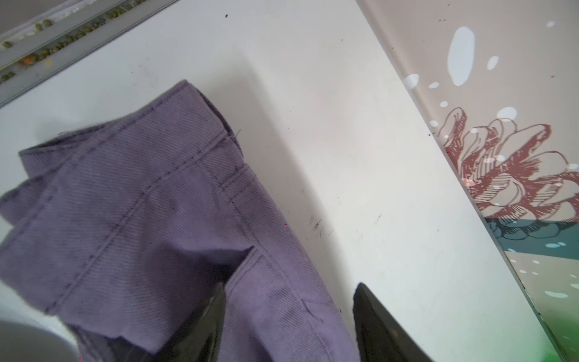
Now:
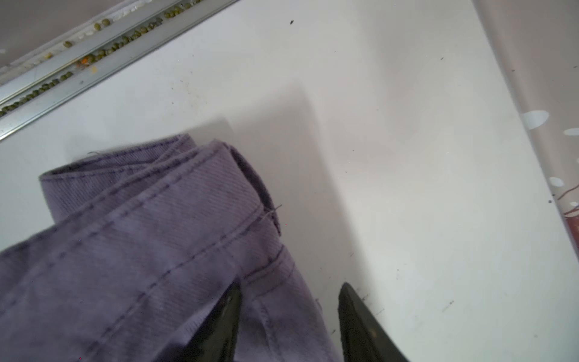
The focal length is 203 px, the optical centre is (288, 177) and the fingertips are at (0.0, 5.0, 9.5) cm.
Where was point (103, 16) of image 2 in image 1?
[44, 17]
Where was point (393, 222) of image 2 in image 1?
[329, 162]
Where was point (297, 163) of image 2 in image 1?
[250, 123]
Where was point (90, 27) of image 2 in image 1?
[31, 27]
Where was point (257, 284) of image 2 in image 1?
[230, 188]
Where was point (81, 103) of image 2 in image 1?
[43, 92]
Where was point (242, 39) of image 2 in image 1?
[187, 29]
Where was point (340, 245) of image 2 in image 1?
[293, 185]
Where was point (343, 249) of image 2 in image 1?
[296, 188]
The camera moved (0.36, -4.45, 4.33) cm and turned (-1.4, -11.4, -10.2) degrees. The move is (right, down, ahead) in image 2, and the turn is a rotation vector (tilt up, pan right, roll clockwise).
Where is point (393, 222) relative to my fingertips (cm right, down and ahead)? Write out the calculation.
In image 1: (329, 162)
Lens distortion: small, but non-square pixels can throw off triangulation
Depth: about 17.3 cm
Right of the camera: about 8.9 cm
Down from the camera: about 3.6 cm
From the fingertips = (right, down, depth) - fingertips = (8.9, 3.6, 17.3) - (0.0, 5.0, 9.5) = (8.9, -1.4, 7.8) cm
Between the fingers? no
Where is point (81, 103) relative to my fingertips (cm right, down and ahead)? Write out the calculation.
In image 1: (43, 92)
Lens distortion: small
With the camera's turn undone = (43, 92) rotated by (1.4, 11.4, 10.2) degrees = (137, 70)
Shift in x = 137 - 81 = 56 px
Pixels from centre = 137 - 288 = -151 px
Depth = (focal length * move right - pixels from centre * move ahead) / shift = (203 * 0.36 - (-151) * 4.33) / 56 = (73.08 - (-653.83)) / 56 = 726.91 / 56 = 13.0 cm
Right of the camera: about -13.2 cm
Down from the camera: about -4.4 cm
From the fingertips = (right, down, depth) - fingertips = (-13.2, -4.4, 13.0) - (0.0, 5.0, 9.5) = (-13.2, -9.4, 3.5) cm
Between the fingers? no
